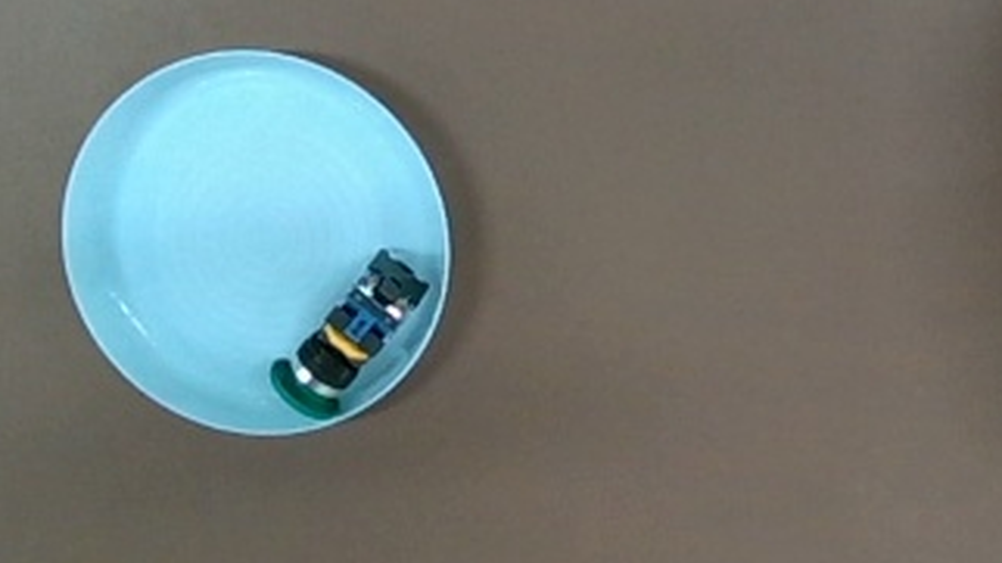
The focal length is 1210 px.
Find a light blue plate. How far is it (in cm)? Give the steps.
Pixel: (234, 191)
Endpoints: (63, 242), (449, 242)
Size in pixels = 449 - 63 = 386 px
Actual size: about 18.6 cm
Depth = focal length * actual size / size in pixels = 1210 * 18.6 / 386 = 58.3 cm
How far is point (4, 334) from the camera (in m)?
0.599
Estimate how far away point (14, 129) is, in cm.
58.2
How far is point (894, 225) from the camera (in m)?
0.567
